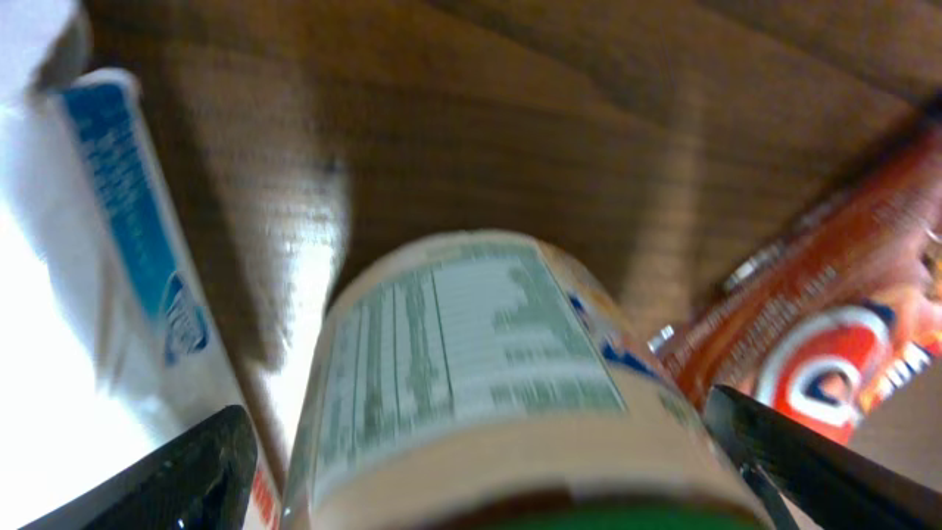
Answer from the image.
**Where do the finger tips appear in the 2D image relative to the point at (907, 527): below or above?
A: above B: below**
A

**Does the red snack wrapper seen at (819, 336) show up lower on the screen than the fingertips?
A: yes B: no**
B

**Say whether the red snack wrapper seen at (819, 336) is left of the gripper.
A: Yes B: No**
B

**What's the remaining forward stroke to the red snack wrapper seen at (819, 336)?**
1.0 centimetres

